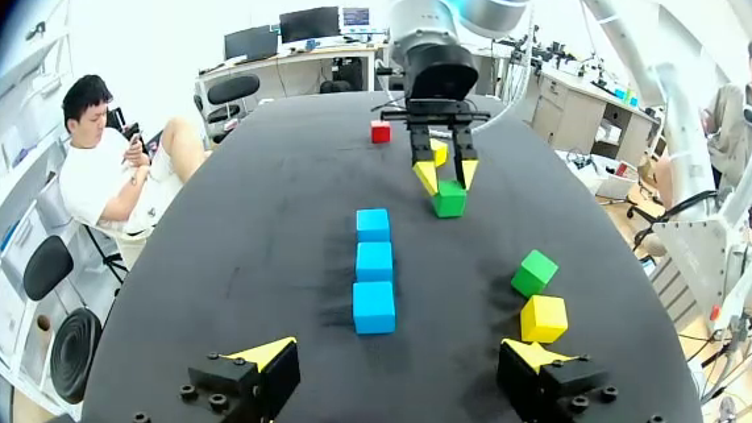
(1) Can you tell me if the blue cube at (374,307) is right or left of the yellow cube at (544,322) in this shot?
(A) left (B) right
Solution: A
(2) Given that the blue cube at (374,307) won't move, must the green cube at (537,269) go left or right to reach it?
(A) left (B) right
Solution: A
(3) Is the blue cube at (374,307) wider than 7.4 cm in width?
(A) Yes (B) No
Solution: B
